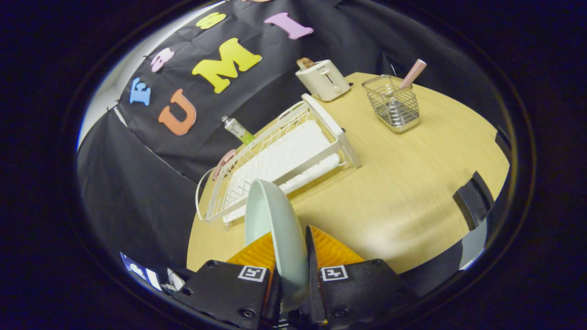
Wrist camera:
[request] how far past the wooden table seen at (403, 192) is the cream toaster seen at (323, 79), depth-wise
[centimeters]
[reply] The depth gap between the wooden table seen at (403, 192) and the farther cream toaster seen at (323, 79) is 23.7 cm.
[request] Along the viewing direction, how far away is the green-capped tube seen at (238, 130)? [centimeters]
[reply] In this image, the depth of the green-capped tube seen at (238, 130) is roughly 58.5 cm.
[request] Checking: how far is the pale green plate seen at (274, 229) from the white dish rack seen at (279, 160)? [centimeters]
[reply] The pale green plate seen at (274, 229) and the white dish rack seen at (279, 160) sit about 31.5 cm from each other.
